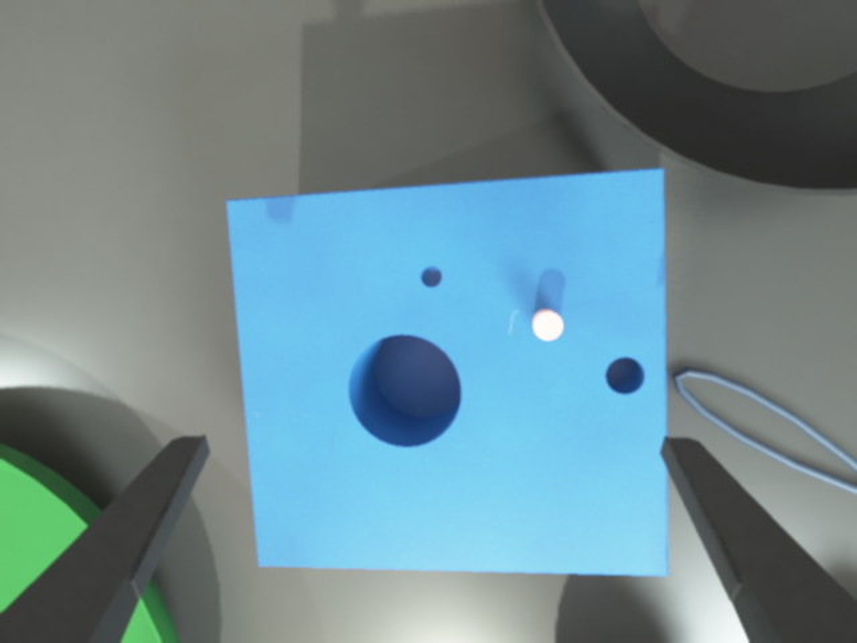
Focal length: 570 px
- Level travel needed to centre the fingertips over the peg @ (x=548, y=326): 3.2cm
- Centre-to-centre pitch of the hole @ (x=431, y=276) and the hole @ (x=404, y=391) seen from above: 3.1cm
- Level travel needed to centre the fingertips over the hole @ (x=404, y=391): 1.3cm
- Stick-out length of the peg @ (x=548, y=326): 0.8cm
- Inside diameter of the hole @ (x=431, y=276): 0.5cm
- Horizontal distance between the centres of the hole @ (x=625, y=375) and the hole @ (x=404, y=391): 5.6cm
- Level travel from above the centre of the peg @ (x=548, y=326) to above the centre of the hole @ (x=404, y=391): 4.1cm
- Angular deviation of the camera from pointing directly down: 10 degrees
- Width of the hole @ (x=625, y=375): 0.9cm
